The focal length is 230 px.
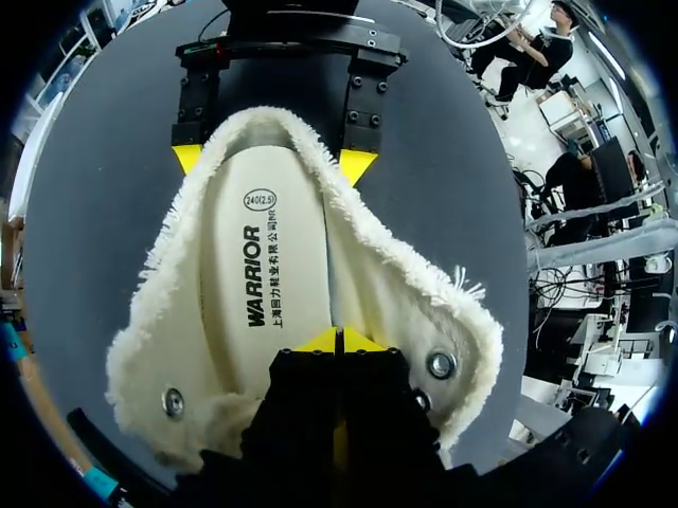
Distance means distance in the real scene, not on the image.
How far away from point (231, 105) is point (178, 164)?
61mm

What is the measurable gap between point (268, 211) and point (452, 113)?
213 mm

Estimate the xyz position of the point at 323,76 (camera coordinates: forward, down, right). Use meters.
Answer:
(0.153, -0.151, -0.015)

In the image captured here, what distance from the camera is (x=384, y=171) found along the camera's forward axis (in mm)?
153

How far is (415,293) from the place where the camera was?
71 mm

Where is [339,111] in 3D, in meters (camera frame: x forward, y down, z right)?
(0.151, -0.107, -0.001)

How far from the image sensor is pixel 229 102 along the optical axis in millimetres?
132

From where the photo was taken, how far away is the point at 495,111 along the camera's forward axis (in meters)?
1.419

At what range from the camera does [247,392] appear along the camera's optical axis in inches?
3.38

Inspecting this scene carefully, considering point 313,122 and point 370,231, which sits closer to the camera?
point 370,231

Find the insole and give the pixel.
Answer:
[259,265]

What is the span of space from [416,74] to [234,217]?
23.8 cm

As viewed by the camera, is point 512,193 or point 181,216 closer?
point 181,216

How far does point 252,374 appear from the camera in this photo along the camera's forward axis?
0.088 metres

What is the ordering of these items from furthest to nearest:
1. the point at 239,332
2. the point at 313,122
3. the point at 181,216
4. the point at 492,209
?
the point at 492,209 > the point at 313,122 > the point at 239,332 > the point at 181,216

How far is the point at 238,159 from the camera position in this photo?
0.324 ft

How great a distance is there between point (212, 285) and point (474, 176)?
22.0 cm

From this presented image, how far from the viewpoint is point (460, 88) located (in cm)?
19.8
